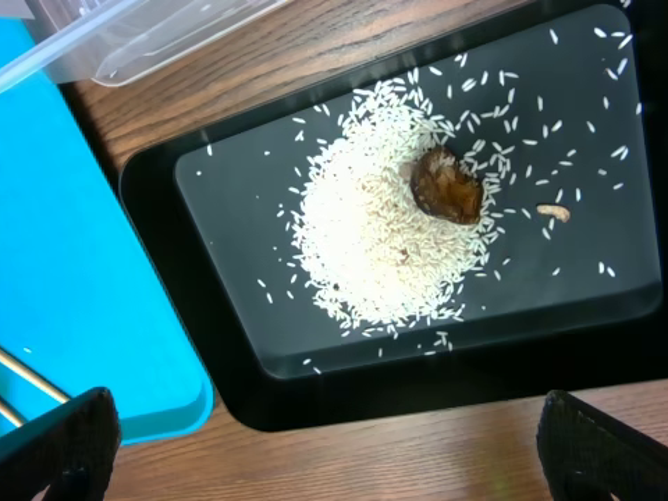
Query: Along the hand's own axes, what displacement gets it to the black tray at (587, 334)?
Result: right by 15.0 centimetres, down by 8.1 centimetres, forward by 14.3 centimetres
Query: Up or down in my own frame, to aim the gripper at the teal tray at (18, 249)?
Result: down
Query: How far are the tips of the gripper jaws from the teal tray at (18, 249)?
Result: 31.5 centimetres
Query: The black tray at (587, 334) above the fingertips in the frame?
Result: yes
